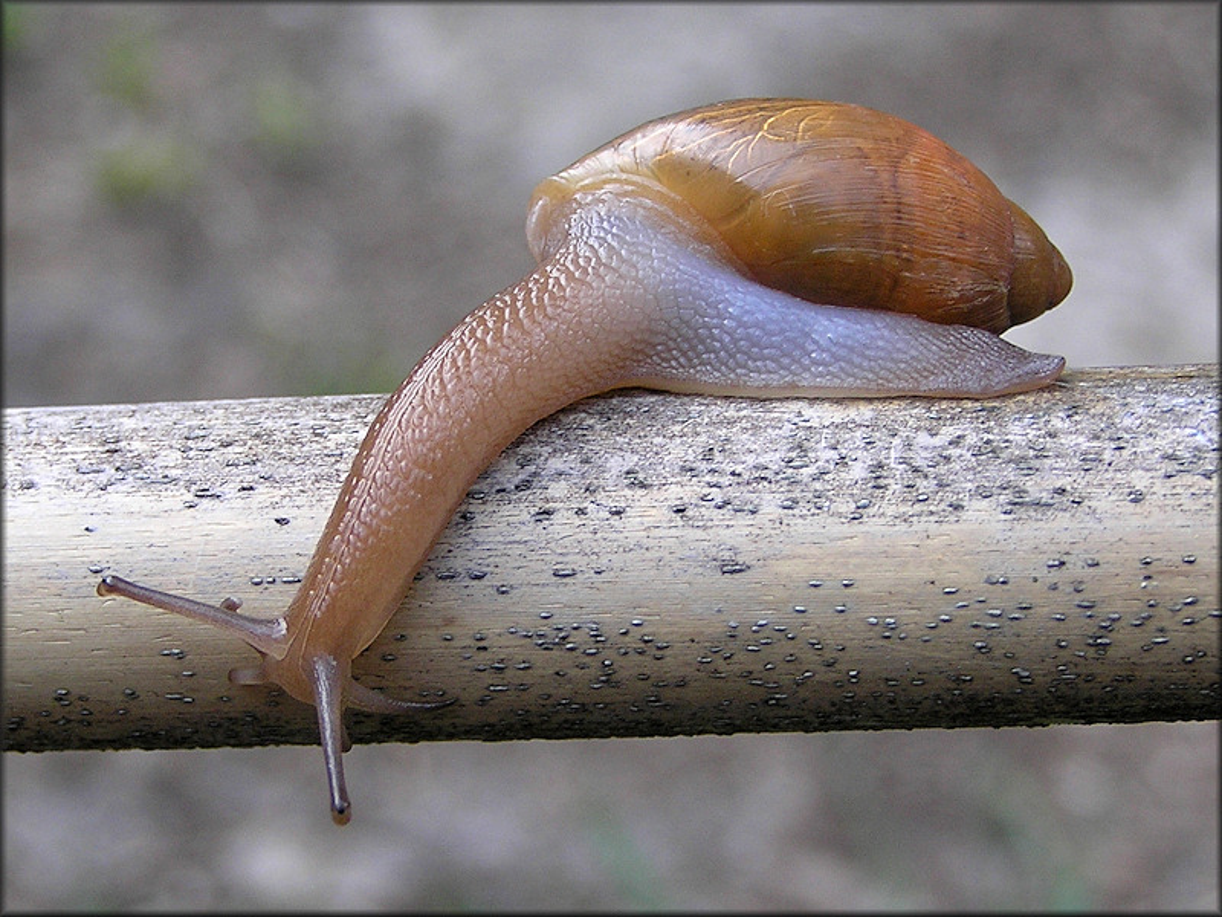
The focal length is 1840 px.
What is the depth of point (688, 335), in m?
0.155
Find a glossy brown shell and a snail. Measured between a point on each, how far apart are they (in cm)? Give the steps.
Glossy brown shell: at (834, 210), depth ≈ 15.6 cm
Snail: at (671, 314), depth ≈ 15.7 cm
Offset across the image ≈ 1.6 cm
Depth offset = 15.7 - 15.6 = 0.1 cm
Distance = √(offset across the image² + depth offset²) = √(1.6² + 0.1²) = 1.6 cm
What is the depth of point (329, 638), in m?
0.136
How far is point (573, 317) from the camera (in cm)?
15.4
